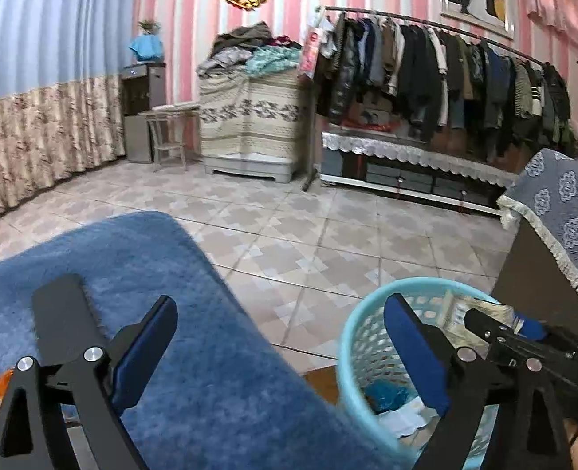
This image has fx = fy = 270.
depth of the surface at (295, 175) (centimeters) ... 217.5
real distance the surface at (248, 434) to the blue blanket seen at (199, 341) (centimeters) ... 10.1
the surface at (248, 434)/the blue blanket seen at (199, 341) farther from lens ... blue blanket seen at (199, 341)
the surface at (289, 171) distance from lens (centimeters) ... 200.0
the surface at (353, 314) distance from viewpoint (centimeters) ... 26.5
